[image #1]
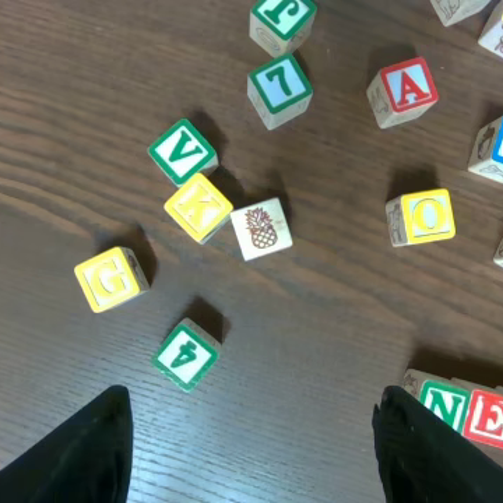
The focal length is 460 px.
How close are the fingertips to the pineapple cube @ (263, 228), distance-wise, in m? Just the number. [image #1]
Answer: 0.178
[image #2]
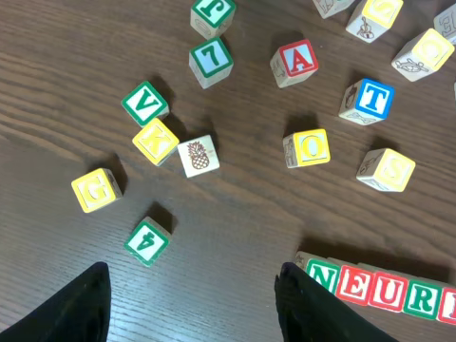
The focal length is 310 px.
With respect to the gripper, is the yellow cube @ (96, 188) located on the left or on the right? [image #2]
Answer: left
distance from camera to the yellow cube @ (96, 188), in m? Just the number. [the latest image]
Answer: 0.264
